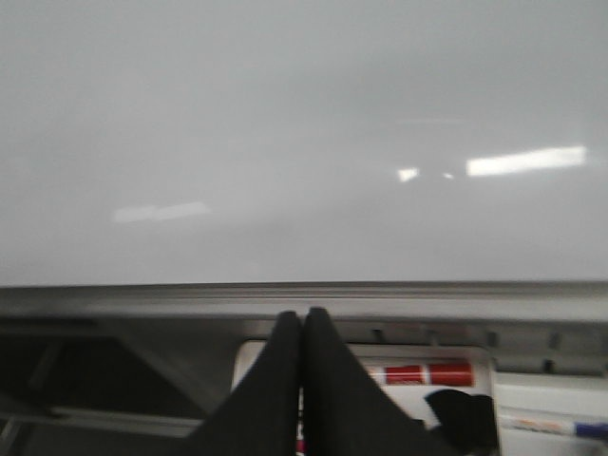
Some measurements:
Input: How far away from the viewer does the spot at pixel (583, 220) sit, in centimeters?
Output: 20.1 centimeters
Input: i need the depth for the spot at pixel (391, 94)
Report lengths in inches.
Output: 8.5 inches
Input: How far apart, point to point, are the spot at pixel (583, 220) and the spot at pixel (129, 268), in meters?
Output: 0.232 meters
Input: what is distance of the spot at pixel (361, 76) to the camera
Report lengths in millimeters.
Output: 218 millimeters
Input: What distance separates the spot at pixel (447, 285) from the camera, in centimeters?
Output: 22.0 centimeters
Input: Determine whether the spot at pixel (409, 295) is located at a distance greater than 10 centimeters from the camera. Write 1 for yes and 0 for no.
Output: 1
